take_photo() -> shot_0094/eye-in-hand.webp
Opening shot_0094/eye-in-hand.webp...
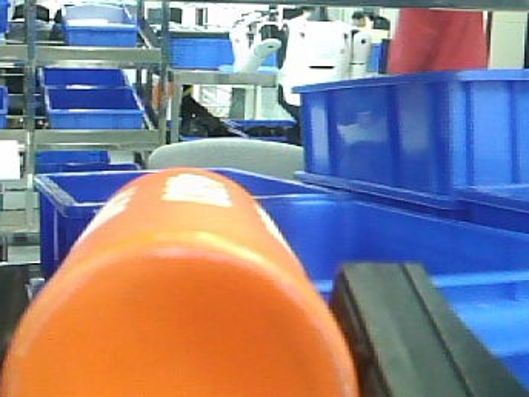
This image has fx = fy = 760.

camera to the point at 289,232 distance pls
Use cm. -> 87.4 cm
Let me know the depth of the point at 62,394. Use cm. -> 9.6 cm
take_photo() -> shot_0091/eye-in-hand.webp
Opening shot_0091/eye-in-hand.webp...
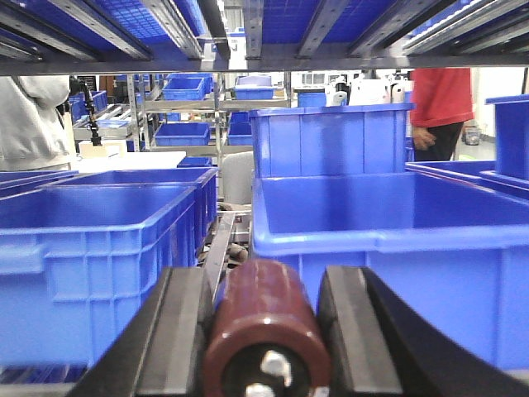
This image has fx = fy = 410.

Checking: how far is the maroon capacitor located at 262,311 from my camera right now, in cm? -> 9.2 cm
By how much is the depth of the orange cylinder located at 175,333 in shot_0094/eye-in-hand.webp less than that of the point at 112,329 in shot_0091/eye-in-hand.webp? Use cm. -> 36.2 cm
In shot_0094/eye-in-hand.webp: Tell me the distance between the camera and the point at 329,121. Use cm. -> 127.9 cm
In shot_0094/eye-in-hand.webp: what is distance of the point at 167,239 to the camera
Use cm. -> 9.7 cm
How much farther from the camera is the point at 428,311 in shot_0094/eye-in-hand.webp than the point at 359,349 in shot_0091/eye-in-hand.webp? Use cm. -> 2.4 cm
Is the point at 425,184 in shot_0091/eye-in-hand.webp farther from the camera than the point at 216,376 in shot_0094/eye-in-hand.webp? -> Yes
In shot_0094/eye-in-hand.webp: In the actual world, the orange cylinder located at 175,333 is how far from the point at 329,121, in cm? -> 119.8 cm
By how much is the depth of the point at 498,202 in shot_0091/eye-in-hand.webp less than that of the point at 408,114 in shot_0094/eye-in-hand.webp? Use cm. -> 46.2 cm
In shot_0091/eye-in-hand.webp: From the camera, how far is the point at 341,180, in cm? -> 81.0 cm
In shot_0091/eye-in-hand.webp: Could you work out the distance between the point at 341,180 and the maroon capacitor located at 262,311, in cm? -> 73.5 cm
